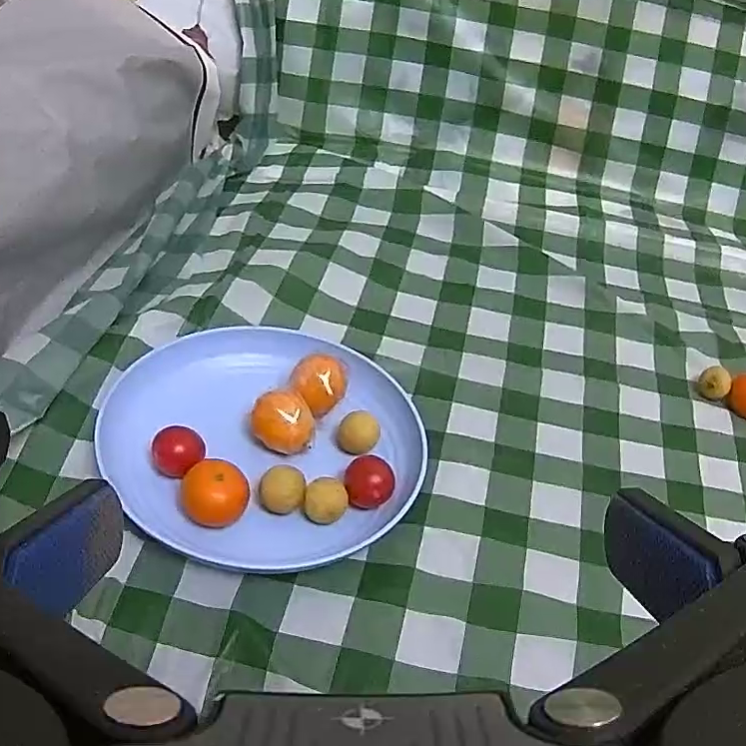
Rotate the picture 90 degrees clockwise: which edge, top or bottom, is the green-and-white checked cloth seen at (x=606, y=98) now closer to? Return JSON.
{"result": "bottom"}
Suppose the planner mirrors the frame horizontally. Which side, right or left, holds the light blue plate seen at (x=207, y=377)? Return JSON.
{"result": "right"}
